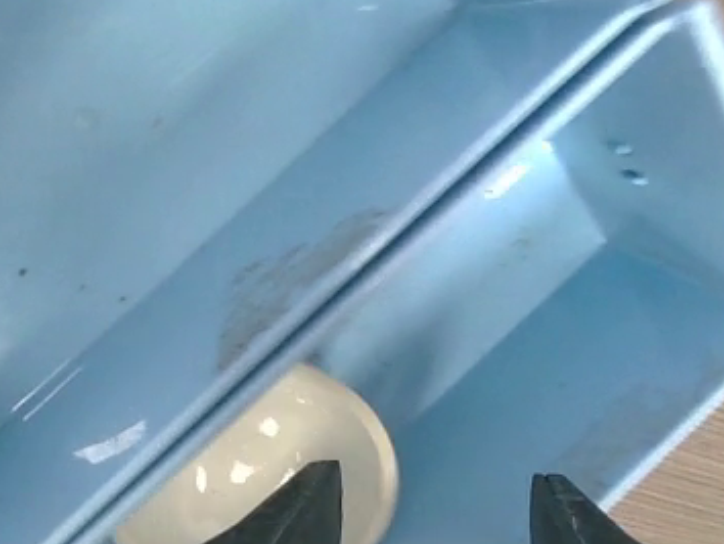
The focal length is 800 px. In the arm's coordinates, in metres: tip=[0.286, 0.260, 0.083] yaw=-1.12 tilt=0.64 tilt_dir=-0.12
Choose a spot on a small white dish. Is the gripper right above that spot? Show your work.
Small white dish: at (309, 420)
Where the gripper would land: (372, 420)
Offset right in the picture ≈ -0.013 m
Offset up in the picture ≈ 0.001 m
Picture right, in the arm's axes = (cos(yaw), sin(yaw)) = (cos(-1.12), sin(-1.12)) = (0.436, -0.900)
Picture up, in the arm's axes = (-sin(yaw), cos(yaw)) = (0.900, 0.436)
Move = offset right × picture right + offset up × picture up = -0.013 × (0.436, -0.900) + 0.001 × (0.900, 0.436) = (-0.005, 0.012) m
Target = tip + move = (0.286, 0.260) + (-0.005, 0.012) = (0.281, 0.272) m
Length of the move = √((-0.005)² + 0.012²) = 0.013 m
Lined up (within 0.02 m)? 0.013 < 0.02, so yes
